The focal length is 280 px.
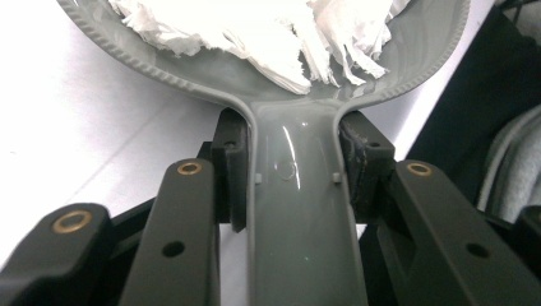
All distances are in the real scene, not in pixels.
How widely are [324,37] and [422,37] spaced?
1.75 inches

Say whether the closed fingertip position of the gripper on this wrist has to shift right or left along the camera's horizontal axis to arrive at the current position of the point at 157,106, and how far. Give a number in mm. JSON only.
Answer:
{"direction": "left", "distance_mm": 56}

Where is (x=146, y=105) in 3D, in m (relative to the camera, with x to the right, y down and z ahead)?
(-0.056, -0.022, 0.123)

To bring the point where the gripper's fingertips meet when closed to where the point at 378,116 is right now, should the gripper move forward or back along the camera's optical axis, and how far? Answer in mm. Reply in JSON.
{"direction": "forward", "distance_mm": 36}

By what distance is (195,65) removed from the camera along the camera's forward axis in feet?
0.384

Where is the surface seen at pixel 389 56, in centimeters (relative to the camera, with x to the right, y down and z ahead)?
(5.6, -4.5, 12.9)

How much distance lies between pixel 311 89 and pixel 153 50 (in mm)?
67

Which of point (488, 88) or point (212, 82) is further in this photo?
point (488, 88)

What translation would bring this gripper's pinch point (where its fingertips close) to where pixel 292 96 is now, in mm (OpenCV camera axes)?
(5, -20, 13)

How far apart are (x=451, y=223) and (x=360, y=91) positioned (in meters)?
0.073

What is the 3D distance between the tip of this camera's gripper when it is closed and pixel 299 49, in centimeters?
4.4

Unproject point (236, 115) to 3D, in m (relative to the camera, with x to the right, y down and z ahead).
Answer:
(-0.013, -0.014, 0.104)

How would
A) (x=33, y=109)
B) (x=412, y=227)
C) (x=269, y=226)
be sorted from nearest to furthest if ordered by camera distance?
(x=412, y=227) → (x=269, y=226) → (x=33, y=109)

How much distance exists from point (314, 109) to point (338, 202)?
0.038 m

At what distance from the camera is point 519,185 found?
0.639 feet

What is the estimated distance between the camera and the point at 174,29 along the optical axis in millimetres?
110

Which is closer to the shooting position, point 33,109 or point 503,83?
point 33,109

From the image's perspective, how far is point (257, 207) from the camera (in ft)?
0.289

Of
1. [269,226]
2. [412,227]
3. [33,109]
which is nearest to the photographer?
[412,227]

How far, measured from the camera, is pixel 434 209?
0.209 ft

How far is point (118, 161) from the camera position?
0.115m

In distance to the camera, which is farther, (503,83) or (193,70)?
(503,83)

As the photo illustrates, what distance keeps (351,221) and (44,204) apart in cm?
11.4

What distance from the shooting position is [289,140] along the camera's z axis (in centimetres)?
10.0

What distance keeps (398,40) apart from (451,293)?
11.7 cm

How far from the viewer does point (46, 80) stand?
119mm

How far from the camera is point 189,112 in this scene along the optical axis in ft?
0.414
